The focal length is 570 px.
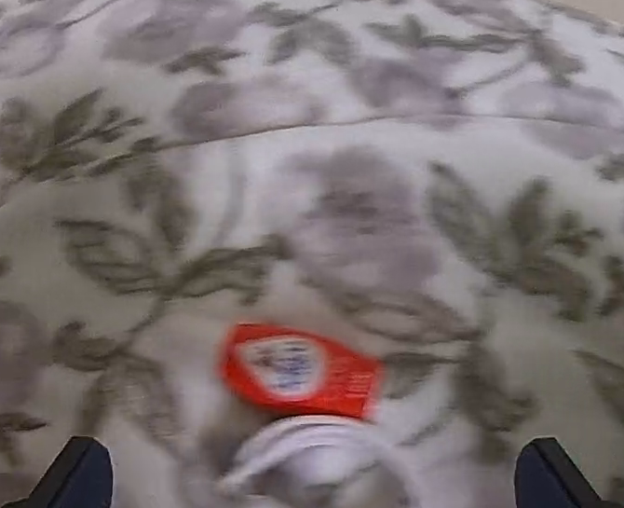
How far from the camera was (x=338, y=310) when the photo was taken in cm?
20.5

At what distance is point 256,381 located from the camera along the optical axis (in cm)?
17.6

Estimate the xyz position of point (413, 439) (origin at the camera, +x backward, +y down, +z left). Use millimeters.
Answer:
(-184, 62, -34)

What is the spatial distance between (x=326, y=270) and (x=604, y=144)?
0.501ft

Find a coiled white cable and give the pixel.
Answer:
(322, 472)

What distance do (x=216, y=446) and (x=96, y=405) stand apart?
0.150 feet

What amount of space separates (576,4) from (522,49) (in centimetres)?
8.1

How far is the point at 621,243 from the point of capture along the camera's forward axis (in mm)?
222

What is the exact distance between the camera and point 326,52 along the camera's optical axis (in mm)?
269

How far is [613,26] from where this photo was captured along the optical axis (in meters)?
0.295

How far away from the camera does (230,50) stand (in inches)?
10.57

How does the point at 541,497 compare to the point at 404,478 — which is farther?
the point at 404,478

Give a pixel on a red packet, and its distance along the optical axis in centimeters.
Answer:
(294, 374), 17.6 centimeters

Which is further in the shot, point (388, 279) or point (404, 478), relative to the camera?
point (388, 279)

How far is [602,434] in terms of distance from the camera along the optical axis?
0.602 ft

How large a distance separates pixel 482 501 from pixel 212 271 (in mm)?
127

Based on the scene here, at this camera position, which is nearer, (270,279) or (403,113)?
(270,279)

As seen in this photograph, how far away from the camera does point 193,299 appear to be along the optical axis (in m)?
0.206

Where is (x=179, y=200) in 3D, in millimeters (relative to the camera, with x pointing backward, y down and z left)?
(-226, -22, 53)
